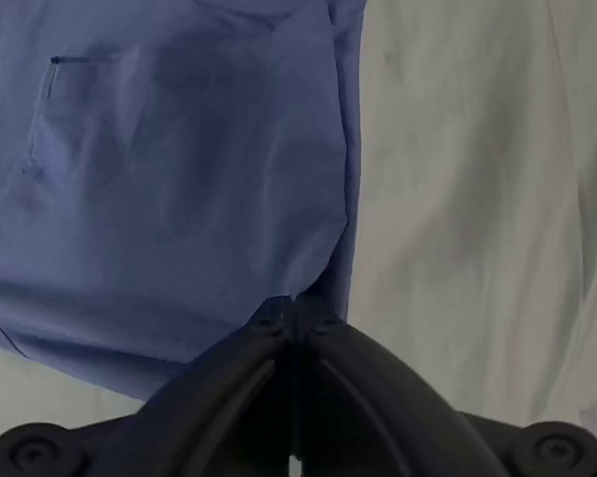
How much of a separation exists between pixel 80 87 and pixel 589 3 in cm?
28.2

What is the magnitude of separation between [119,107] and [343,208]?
12.5 cm

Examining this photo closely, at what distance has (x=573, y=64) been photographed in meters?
0.129

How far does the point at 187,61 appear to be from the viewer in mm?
165

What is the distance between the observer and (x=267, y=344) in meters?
0.087

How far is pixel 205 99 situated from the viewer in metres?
0.164

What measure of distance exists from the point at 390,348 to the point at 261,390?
3.18 inches

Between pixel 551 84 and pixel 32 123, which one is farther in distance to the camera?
pixel 32 123

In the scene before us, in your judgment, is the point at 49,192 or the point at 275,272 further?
the point at 49,192

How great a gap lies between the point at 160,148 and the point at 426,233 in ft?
0.411

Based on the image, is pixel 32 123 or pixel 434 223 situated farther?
pixel 32 123

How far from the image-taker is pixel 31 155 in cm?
18.7

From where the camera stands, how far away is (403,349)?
14.6cm

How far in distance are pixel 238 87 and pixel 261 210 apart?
59 millimetres

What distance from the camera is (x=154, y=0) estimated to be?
0.169 meters

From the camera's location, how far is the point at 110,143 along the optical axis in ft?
0.566

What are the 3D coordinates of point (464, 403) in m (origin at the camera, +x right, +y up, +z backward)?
(0.068, -0.073, -0.142)

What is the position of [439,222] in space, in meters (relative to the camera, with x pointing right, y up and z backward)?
(0.056, 0.005, -0.143)

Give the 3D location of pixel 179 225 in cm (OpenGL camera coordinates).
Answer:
(-5.4, 0.4, -16.6)

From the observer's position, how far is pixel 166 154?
167 mm

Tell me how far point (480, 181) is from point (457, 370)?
0.078m
